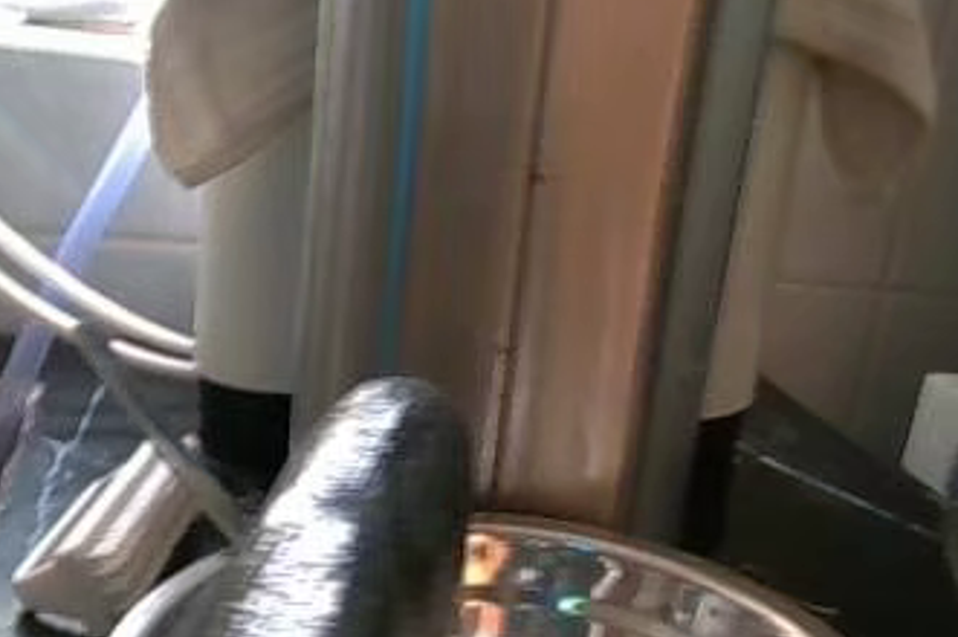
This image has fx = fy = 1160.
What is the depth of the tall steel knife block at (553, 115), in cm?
28.6
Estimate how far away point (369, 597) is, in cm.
6.6
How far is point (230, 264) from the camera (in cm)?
38.3
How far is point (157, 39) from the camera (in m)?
0.348
